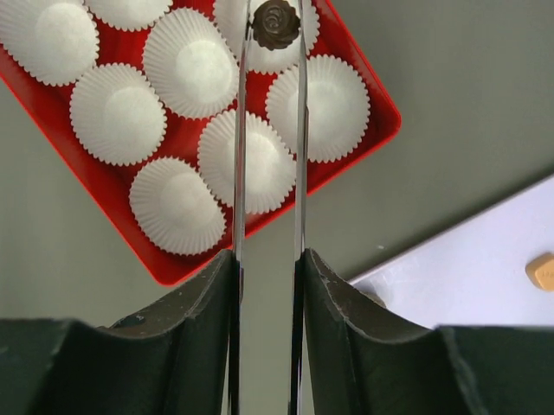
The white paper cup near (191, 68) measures 62 mm across.
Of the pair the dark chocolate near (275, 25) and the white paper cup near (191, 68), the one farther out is the white paper cup.
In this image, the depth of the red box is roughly 251 mm.
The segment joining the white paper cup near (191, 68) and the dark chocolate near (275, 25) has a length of 121 mm.
